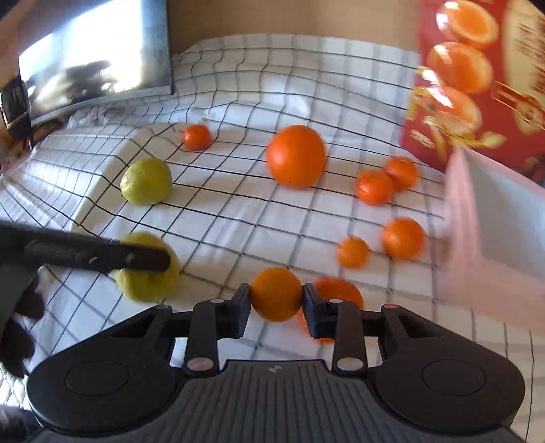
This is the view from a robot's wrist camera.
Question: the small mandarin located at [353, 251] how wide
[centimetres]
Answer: about 2.9 centimetres

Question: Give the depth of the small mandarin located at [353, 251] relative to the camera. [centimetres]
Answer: about 21.4 centimetres

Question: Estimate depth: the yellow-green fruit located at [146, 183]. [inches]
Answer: about 10.3 inches

